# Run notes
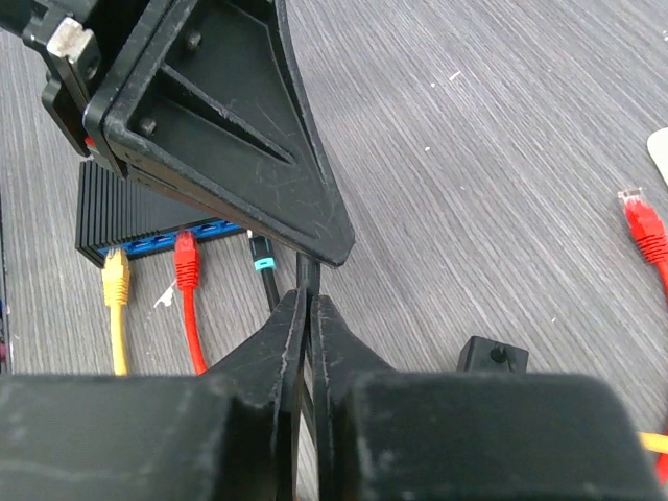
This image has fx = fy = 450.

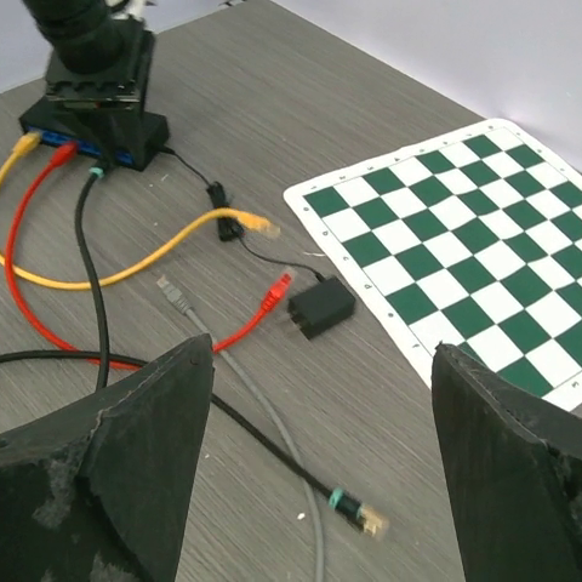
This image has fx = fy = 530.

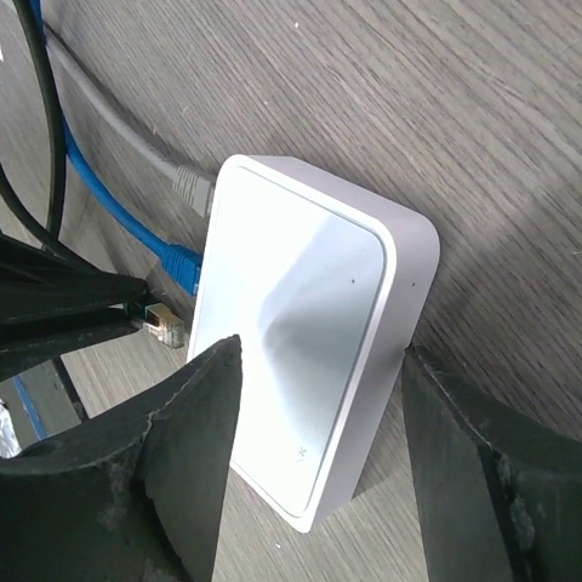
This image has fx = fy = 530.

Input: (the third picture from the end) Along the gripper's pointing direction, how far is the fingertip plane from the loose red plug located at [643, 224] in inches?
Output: about 3.2 in
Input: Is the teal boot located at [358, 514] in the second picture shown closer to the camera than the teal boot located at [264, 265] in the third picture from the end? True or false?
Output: false
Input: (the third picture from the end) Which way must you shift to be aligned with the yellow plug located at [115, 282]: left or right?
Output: left
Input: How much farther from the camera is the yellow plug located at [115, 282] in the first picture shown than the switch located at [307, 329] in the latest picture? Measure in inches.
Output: 4.5 in
